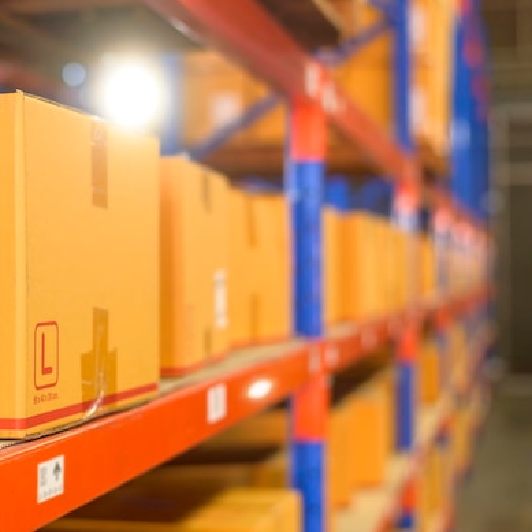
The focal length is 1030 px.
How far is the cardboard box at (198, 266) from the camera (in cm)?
183.7
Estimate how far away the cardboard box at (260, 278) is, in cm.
251.0
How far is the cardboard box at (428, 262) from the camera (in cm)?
560.9
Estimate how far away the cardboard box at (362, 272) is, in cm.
347.7
